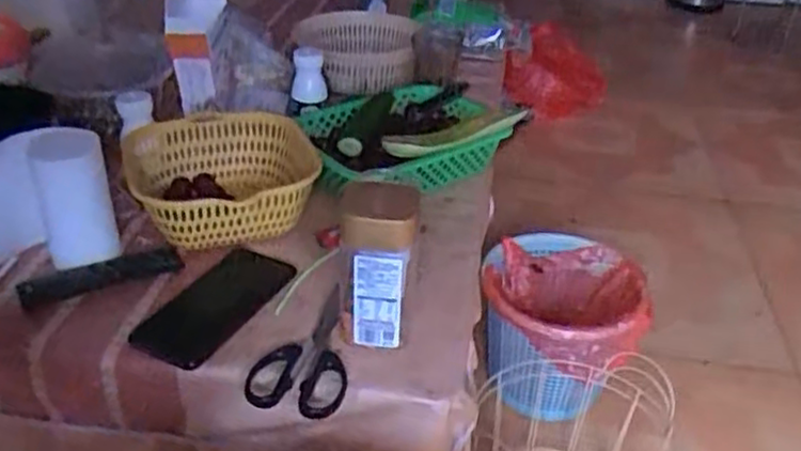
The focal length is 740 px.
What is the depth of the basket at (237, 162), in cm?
82.8
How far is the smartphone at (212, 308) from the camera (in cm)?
70.8
